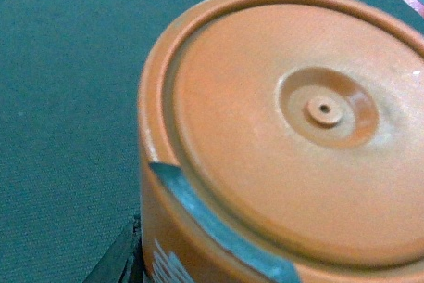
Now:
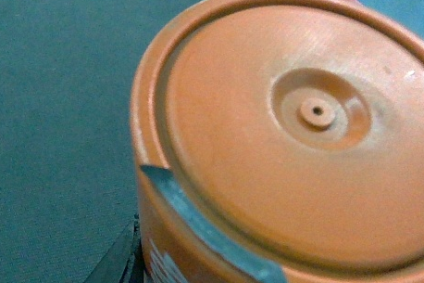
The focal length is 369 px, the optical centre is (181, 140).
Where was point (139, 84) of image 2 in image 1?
moved
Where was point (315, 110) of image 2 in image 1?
moved
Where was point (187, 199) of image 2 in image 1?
moved
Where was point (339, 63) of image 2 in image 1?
moved
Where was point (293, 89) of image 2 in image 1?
moved
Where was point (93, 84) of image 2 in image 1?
[84, 146]
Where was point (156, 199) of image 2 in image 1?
moved
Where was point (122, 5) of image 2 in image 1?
[126, 7]
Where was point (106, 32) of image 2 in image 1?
[104, 50]
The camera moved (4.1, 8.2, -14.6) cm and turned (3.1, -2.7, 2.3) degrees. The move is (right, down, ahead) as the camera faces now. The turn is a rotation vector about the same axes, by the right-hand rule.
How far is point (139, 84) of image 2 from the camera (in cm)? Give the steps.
Same point in image 1: it moved, so can't triangulate
Depth by eye ≈ 6.0 cm
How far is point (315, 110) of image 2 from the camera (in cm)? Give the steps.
Same point in image 1: it moved, so can't triangulate
Depth by eye ≈ 6.2 cm
